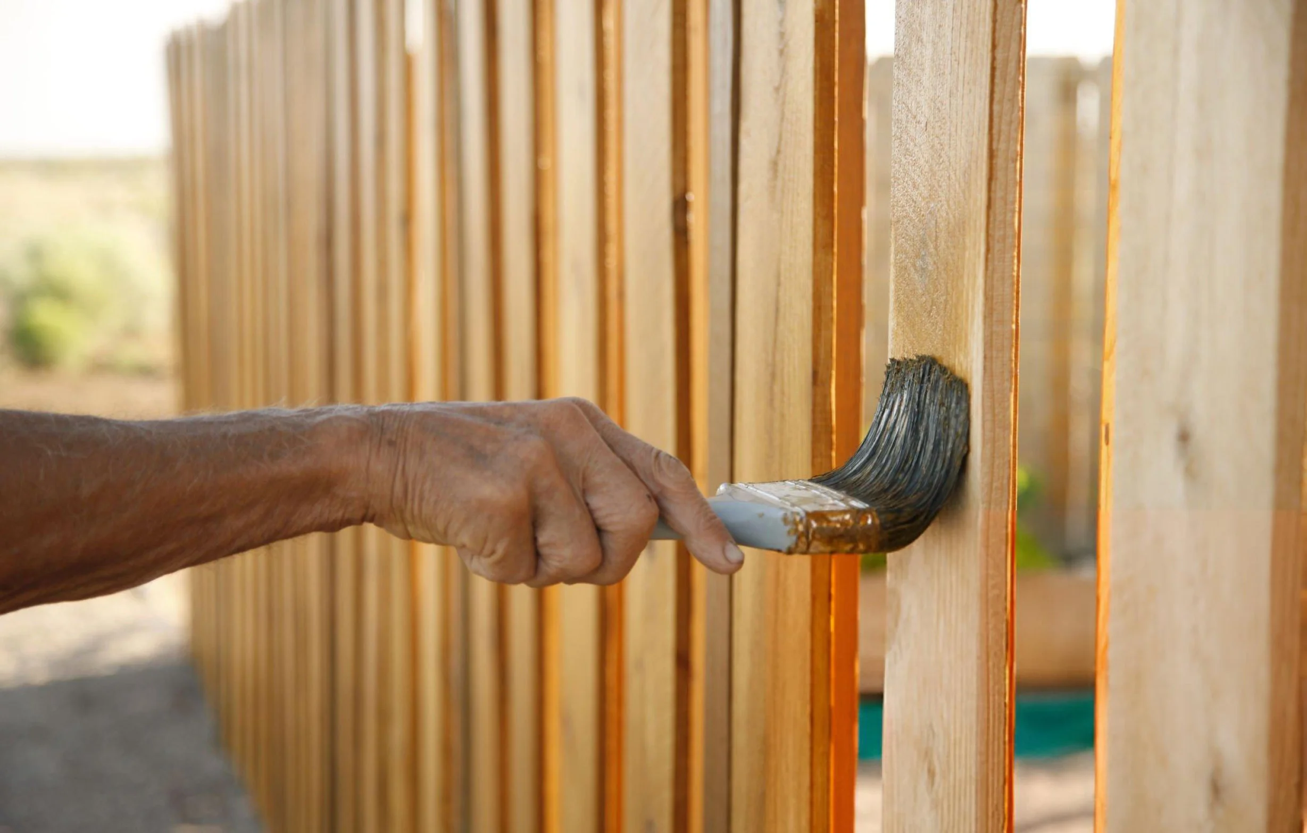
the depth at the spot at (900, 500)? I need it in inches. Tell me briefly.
It's 31.7in away.
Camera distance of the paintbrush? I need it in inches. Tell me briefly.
That's 32.2in.
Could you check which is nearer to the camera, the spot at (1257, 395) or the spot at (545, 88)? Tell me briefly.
It's the spot at (1257, 395).
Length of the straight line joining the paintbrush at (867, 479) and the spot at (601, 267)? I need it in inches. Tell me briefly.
Around 9.4in, point to point.
